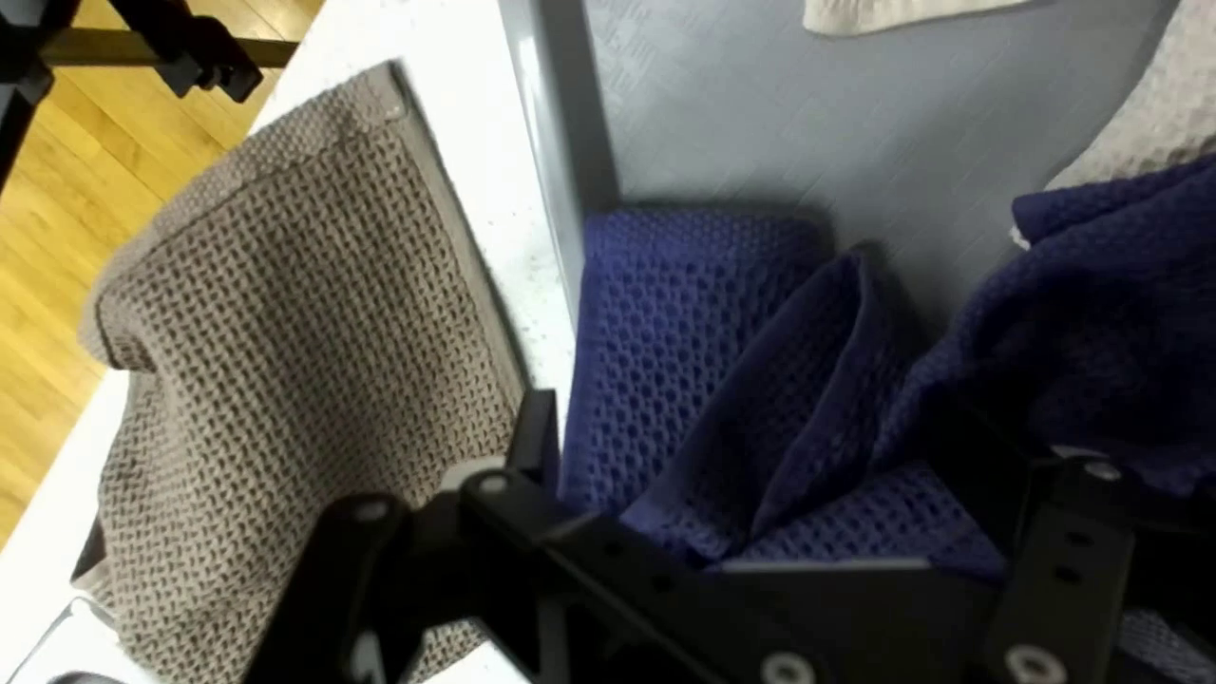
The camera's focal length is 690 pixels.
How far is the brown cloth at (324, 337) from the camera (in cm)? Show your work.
True size ≈ 16.5 cm
Edge pixels: (101, 528), (463, 219)
Size in pixels = √((463 - 101)² + (528 - 219)²) = 476 px
Depth = focal length · true size / size in pixels = 690 · 16.5 / 476 = 23.9 cm
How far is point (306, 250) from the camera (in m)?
0.228
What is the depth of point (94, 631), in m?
0.366
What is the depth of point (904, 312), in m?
0.214
